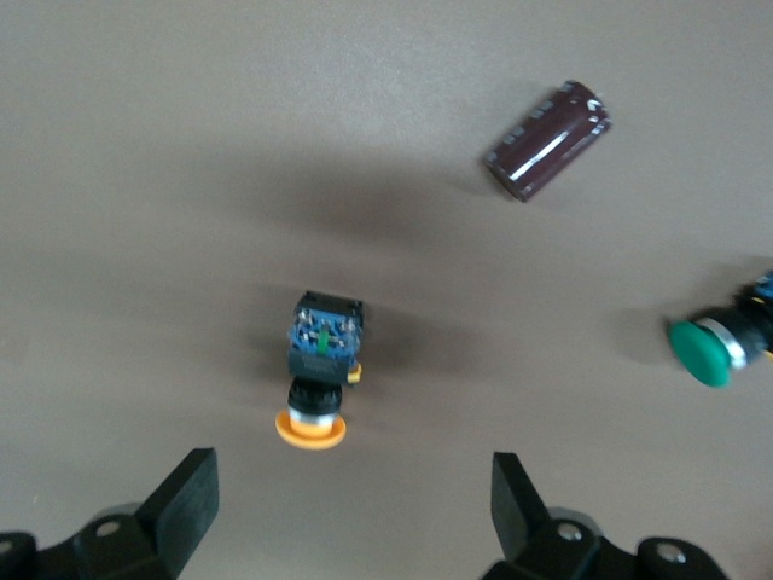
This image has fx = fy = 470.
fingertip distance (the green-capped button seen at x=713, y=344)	194 mm.
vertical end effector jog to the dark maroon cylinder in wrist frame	123 mm up.
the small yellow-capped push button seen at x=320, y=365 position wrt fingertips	24 mm left, 13 mm up and 79 mm forward.
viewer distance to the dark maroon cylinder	208 mm.
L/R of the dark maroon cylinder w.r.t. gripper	Right.
